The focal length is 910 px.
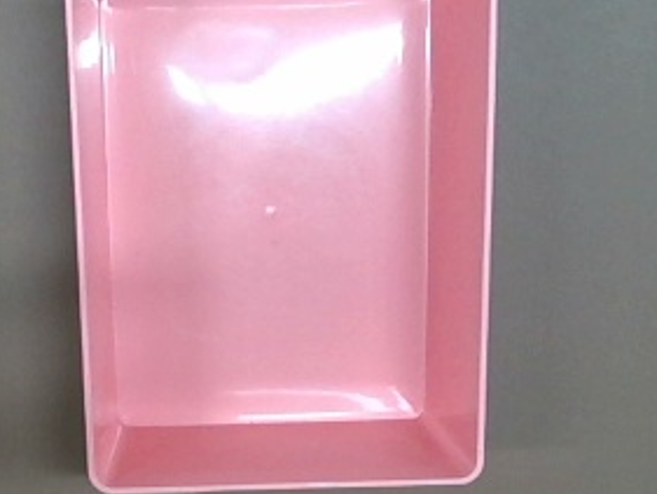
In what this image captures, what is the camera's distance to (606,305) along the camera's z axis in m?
0.672

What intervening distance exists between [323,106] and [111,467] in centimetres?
27.8

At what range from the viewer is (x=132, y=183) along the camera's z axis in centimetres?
61.2

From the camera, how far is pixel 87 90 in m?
0.549

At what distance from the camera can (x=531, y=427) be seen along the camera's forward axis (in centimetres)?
67.6

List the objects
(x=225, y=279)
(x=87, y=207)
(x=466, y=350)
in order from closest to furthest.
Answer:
(x=87, y=207) < (x=466, y=350) < (x=225, y=279)

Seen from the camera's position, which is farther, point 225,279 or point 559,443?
point 559,443

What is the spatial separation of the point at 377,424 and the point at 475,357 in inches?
4.35

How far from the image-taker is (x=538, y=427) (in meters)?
0.677

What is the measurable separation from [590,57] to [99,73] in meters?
0.328

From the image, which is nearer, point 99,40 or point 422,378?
point 99,40

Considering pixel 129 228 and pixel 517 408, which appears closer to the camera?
pixel 129 228

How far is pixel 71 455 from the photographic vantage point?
0.628 metres

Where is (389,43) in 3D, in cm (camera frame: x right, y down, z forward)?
(3.8, -13.5, 62.7)

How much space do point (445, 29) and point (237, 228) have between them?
18.6 cm

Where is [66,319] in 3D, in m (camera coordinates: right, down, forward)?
(-0.183, 0.051, 0.616)

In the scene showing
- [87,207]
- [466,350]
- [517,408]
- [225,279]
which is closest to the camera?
[87,207]

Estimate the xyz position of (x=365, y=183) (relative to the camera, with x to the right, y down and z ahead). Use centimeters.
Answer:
(2.4, -4.2, 63.5)

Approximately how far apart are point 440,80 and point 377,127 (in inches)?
1.98

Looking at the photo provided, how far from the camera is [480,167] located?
1.828 ft

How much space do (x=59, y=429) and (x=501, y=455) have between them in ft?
1.051

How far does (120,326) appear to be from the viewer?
0.623 m

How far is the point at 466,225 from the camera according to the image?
0.579 metres
